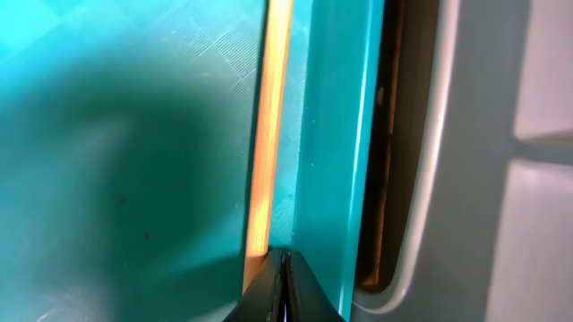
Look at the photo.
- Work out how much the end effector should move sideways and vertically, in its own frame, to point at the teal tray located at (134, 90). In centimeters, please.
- Move the gripper 4.0 centimeters to the left and 5.6 centimeters up.
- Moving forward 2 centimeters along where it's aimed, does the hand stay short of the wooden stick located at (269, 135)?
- no
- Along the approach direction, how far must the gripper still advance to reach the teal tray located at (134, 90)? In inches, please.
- 0.2 inches in the pointing direction.
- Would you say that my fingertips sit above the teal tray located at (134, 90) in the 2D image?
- No.
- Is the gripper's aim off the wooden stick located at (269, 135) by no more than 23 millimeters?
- no
